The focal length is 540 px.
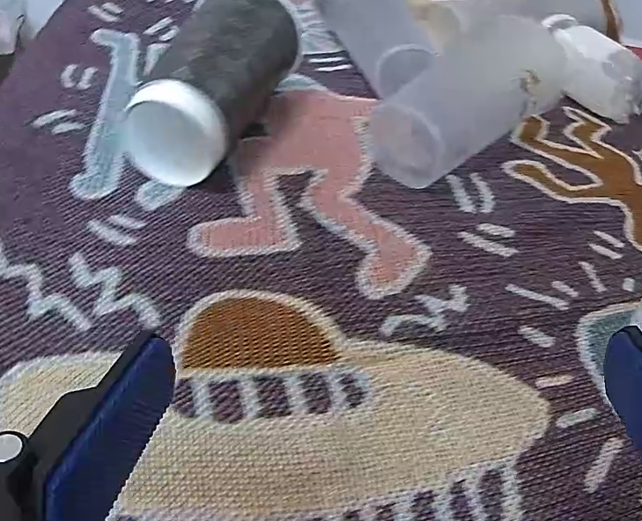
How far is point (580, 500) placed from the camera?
19.1cm

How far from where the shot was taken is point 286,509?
0.614ft

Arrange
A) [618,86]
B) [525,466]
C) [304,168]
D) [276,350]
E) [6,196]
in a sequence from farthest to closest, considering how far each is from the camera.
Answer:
1. [618,86]
2. [304,168]
3. [6,196]
4. [276,350]
5. [525,466]

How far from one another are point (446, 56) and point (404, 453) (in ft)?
0.83

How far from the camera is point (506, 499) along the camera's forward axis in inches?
7.60

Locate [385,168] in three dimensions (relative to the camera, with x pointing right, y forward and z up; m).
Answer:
(0.040, 0.338, 0.058)

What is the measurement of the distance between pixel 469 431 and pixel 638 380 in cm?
13.2

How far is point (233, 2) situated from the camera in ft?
1.09

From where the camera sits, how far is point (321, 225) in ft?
0.98

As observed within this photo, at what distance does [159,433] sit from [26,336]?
0.08 m

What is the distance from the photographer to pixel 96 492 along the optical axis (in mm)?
83

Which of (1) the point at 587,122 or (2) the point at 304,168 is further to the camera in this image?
(1) the point at 587,122

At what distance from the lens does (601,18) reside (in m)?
0.48

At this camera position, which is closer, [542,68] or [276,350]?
[276,350]

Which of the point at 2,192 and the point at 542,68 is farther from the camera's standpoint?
the point at 542,68

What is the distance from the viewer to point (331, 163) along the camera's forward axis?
0.34 metres

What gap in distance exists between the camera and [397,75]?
37.7 centimetres

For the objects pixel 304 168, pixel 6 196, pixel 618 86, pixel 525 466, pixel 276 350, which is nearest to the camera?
pixel 525 466

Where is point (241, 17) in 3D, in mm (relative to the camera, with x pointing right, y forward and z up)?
(-55, 325, 156)

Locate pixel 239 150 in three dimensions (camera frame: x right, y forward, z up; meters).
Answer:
(-0.054, 0.343, 0.070)

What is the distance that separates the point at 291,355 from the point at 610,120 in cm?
37.8

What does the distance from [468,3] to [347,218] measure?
0.965ft

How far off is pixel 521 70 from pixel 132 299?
284mm
